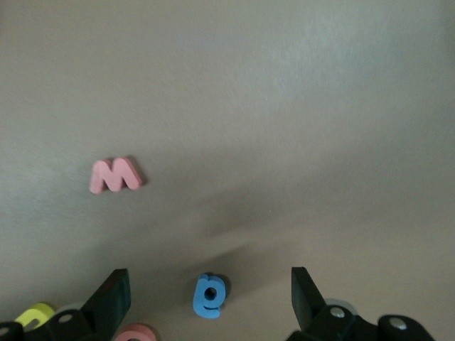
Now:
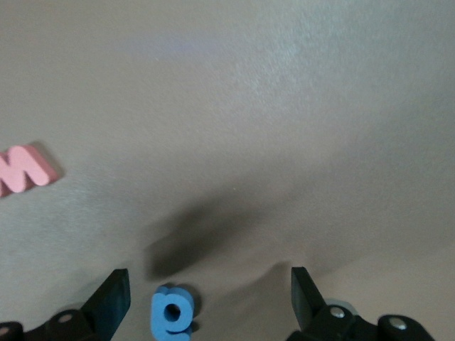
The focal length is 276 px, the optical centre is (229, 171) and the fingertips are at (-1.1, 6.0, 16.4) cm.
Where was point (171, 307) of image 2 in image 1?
[210, 290]
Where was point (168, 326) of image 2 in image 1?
[206, 303]
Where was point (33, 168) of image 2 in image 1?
[128, 176]
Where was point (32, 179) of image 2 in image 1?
[126, 183]
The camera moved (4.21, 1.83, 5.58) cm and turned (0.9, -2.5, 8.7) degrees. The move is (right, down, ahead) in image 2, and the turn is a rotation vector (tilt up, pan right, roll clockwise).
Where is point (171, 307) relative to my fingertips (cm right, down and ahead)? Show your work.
Same point in image 1: (210, 290)
Lens distortion: small
Without the rotation = (210, 290) rotated by (-0.9, 2.5, -8.7) degrees = (241, 296)
Disparity in x = 241 - 171 = 70 px
Pixels from centre = 241 - 229 = 12 px
Depth = (focal length × move right - pixels from centre × move ahead) / disparity = (276 × 4.21 - 12 × 5.58) / 70 = (1161.96 - 66.96) / 70 = 1095 / 70 = 15.6 cm
Right of the camera = (x - centre x) × depth / focal length = (171 - 229) × 15.6 / 276 = -3.3 cm
Down from the camera = (y - centre y) × depth / focal length = (307 - 171) × 15.6 / 276 = 7.7 cm
From the fingertips = (right, down, depth) - fingertips = (-3.3, 7.7, 15.6) - (-1.1, 6.0, 16.4) = (-2.2, 1.7, -0.8) cm
Between the fingers? maybe
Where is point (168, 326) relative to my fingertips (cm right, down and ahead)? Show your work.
Same point in image 1: (206, 303)
Lens distortion: small
Without the rotation = (206, 303) rotated by (-0.9, 2.5, -8.7) degrees = (239, 309)
Disparity in x = 239 - 168 = 71 px
Pixels from centre = 239 - 229 = 10 px
Depth = (focal length × move right - pixels from centre × move ahead) / disparity = (276 × 4.21 - 10 × 5.58) / 71 = (1161.96 - 55.8) / 71 = 1106.16 / 71 = 15.6 cm
Right of the camera = (x - centre x) × depth / focal length = (168 - 229) × 15.6 / 276 = -3.4 cm
Down from the camera = (y - centre y) × depth / focal length = (326 - 171) × 15.6 / 276 = 8.8 cm
From the fingertips = (right, down, depth) - fingertips = (-3.4, 8.8, 15.6) - (-1.1, 6.0, 16.4) = (-2.3, 2.8, -0.8) cm
Between the fingers? no
